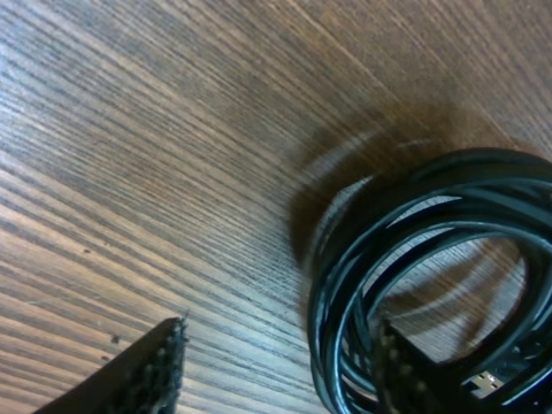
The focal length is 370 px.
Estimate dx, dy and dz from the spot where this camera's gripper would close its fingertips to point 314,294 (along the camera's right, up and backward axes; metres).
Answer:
(0.012, 0.006, -0.025)

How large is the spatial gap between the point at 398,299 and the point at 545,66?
93 millimetres

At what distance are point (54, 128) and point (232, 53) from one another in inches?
1.95

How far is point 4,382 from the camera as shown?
0.137 m

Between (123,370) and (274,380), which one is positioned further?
(274,380)

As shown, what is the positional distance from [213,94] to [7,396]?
138 mm

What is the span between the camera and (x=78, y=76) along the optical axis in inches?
3.58

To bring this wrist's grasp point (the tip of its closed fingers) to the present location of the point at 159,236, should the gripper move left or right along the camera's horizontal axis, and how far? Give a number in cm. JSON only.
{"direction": "left", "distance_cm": 3.7}

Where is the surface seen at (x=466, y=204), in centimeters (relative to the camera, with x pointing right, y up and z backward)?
(5.7, 0.1, -11.1)

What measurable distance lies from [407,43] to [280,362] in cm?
12.8

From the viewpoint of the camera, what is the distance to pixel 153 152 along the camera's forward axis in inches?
4.06

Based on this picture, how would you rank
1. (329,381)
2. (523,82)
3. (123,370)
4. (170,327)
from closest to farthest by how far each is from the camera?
(123,370)
(170,327)
(523,82)
(329,381)

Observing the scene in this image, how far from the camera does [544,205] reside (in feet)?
0.368

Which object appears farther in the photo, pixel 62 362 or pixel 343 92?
pixel 62 362

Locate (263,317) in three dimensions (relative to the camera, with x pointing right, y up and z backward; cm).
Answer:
(-0.5, -4.2, -14.1)

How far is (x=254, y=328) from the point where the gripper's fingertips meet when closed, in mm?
51

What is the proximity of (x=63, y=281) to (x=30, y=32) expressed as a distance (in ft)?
0.239

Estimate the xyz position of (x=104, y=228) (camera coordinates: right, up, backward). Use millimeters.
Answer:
(-51, -6, -112)

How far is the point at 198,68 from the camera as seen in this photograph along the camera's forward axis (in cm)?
9.4

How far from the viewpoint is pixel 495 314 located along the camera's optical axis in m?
0.163

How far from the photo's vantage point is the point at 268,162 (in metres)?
0.110

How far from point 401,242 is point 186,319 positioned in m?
0.080

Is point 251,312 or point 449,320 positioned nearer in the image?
point 251,312

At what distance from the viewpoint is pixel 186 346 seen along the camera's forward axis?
5.60 inches

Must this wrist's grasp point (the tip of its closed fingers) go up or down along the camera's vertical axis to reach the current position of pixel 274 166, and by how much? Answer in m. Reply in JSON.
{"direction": "up", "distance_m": 0.046}

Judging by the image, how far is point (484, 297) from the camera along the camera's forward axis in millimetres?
156

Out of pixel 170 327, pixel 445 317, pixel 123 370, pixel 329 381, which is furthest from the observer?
pixel 445 317
